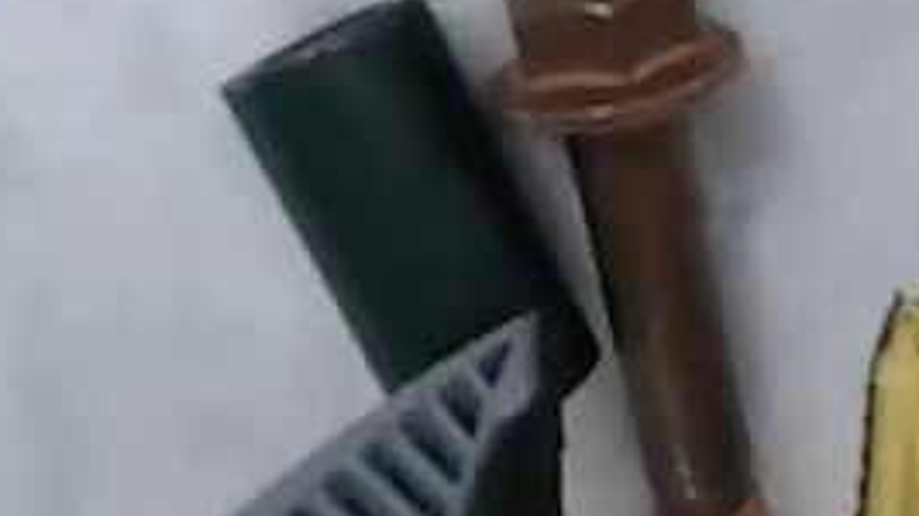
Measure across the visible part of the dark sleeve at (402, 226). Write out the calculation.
True size ≈ 1.8 cm
Edges: (317, 269), (514, 171)
Apparent size = √((514 - 317)² + (269 - 171)²) = 220 px
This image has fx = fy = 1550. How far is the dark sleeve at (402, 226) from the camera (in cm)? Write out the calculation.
Depth = focal length · true size / apparent size = 1550 · 1.8 / 220 = 12.7 cm
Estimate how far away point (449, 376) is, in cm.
11.8
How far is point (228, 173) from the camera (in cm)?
13.9
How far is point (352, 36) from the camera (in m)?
0.13
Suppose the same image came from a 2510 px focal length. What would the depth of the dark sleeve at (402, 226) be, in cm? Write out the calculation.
Depth = focal length · true size / apparent size = 2510 · 1.8 / 220 = 20.5 cm
